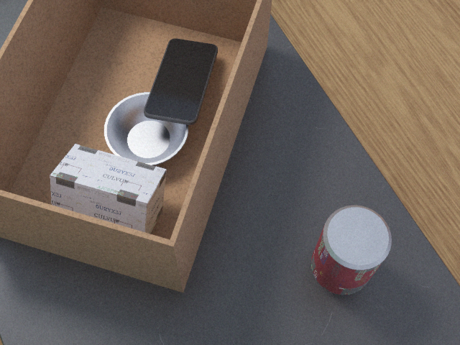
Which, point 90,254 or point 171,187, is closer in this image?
point 90,254

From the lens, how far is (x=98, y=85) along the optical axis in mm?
888

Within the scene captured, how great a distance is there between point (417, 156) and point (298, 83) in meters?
0.81

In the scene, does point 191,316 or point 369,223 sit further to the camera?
point 191,316

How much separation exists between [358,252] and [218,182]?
0.695 feet

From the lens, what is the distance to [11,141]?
783 millimetres

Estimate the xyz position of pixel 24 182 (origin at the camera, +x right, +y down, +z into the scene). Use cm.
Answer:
(-26.6, 1.3, 82.2)

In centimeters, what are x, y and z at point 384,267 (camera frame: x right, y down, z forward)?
(19.0, 11.7, 78.2)

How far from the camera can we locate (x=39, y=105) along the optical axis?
832mm

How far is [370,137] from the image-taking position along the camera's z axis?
1627 mm

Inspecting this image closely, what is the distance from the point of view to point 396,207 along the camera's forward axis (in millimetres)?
817

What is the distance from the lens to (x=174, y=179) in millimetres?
827

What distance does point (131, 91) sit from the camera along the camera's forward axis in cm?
88.4

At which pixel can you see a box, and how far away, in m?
[109, 187], 0.727 m

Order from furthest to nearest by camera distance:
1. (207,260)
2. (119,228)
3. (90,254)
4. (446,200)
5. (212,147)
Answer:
1. (446,200)
2. (207,260)
3. (90,254)
4. (212,147)
5. (119,228)

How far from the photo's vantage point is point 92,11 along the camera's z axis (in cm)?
91.8

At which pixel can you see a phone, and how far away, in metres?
[181,82], 0.845 metres

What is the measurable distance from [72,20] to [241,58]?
0.932 ft

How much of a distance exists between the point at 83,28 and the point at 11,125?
205 millimetres
